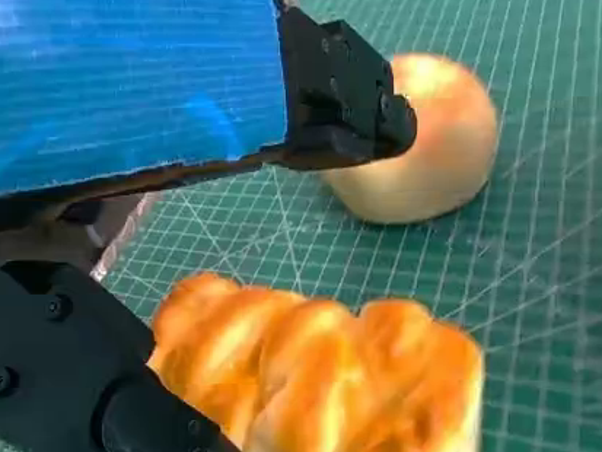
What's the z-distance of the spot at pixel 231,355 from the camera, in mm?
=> 167
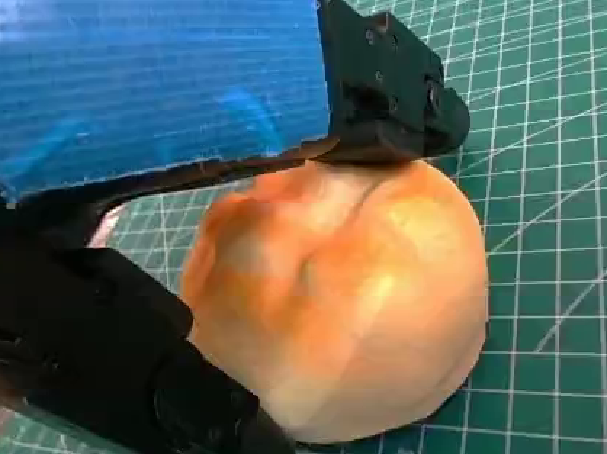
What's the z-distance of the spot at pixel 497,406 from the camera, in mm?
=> 125
